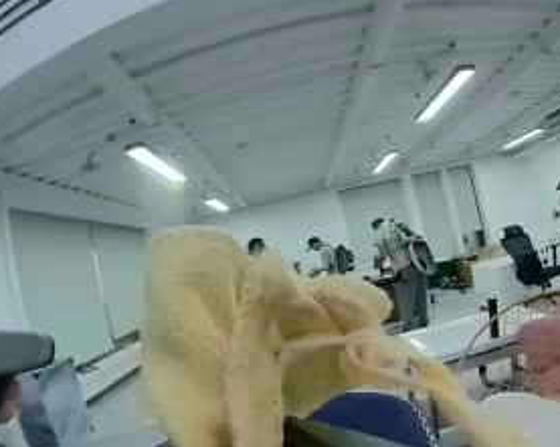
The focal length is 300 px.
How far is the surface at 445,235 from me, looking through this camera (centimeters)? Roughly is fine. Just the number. 539
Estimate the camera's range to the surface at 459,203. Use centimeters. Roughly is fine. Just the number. 526
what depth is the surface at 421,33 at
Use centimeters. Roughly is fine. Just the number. 240
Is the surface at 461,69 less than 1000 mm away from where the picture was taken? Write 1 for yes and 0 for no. 0
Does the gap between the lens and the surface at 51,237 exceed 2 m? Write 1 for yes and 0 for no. 1
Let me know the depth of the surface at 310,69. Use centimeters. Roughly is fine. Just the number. 268
